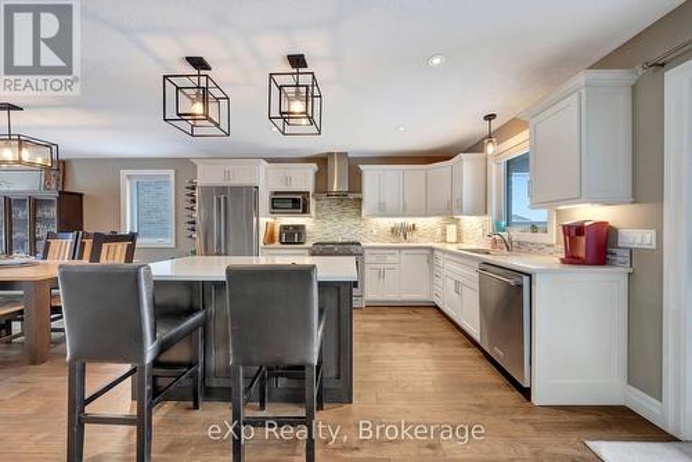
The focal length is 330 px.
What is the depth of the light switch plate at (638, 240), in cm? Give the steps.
Edge pixels: (616, 239), (656, 239)
True span ≈ 25.0 cm
Apparent span = 656 - 616 = 40 px
Distance from the camera = focal length · true span / apparent span = 330 · 25.0 / 40 = 206.2 cm
